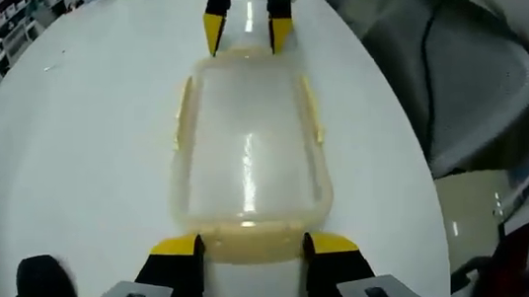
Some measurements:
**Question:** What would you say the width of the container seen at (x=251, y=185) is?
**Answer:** 11.9 cm

